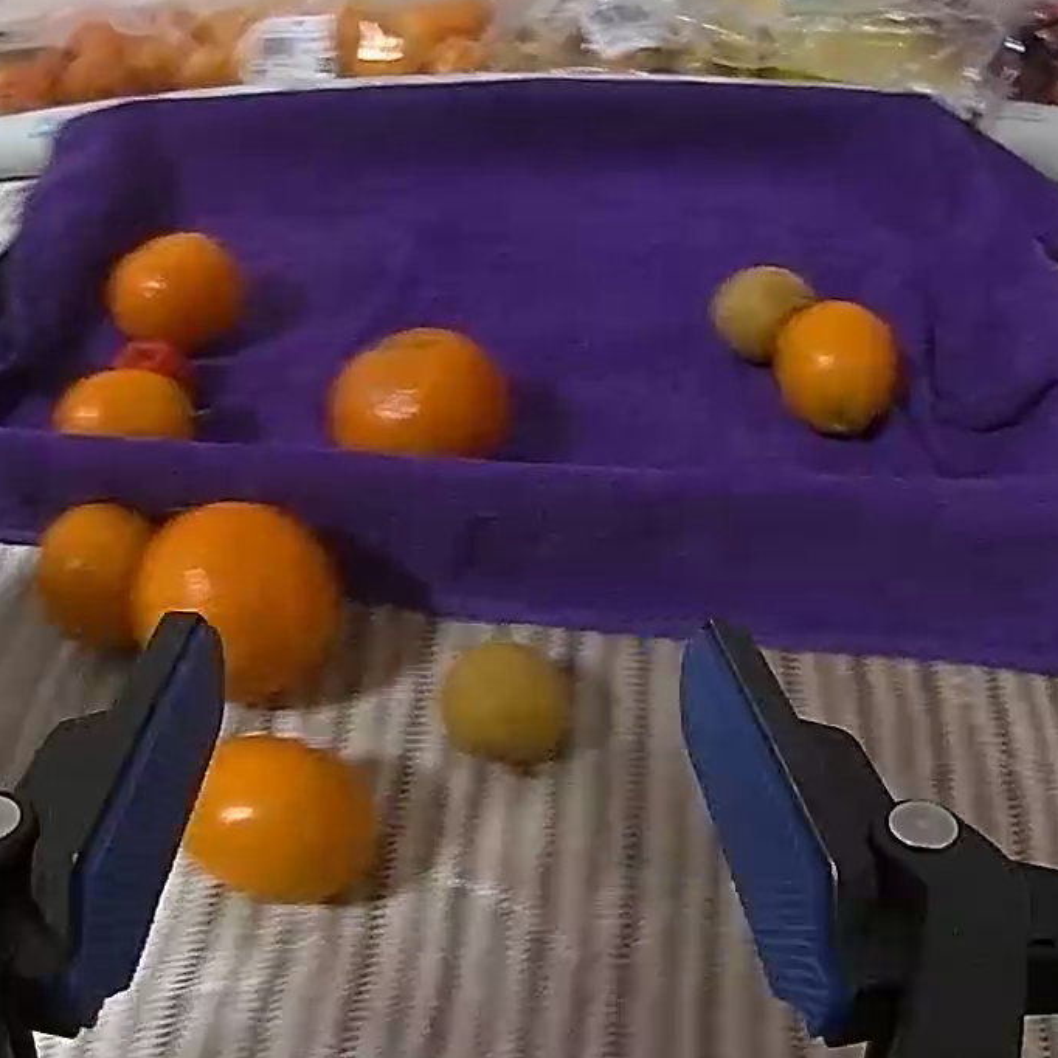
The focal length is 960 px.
I need the width of the yellow fruit at 504,695. Answer: 26 millimeters
From the purple towel at 565,221, how far is the yellow fruit at 504,695? Answer: About 198 millimeters, straight-line.
